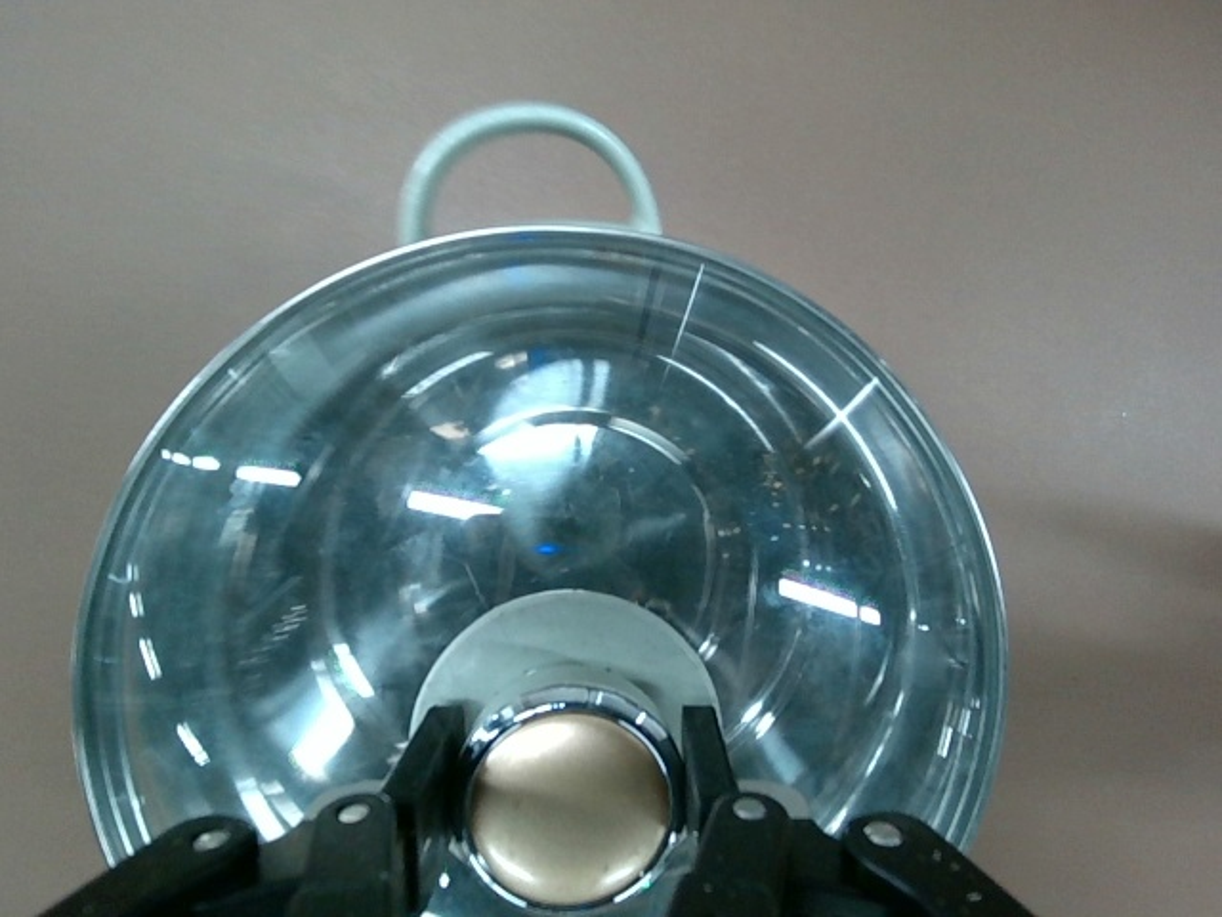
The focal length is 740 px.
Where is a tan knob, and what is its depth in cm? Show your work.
Pixel: (569, 793)
Opposite edges: (470, 809), (669, 809)
Size in the image = 669 - 470 = 199 px
Physical size ≈ 3.8 cm
Distance = focal length * physical size / size in the image = 740 * 3.8 / 199 = 14.1 cm
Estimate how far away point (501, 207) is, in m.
0.316
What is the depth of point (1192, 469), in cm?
36.3
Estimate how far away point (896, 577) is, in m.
0.215
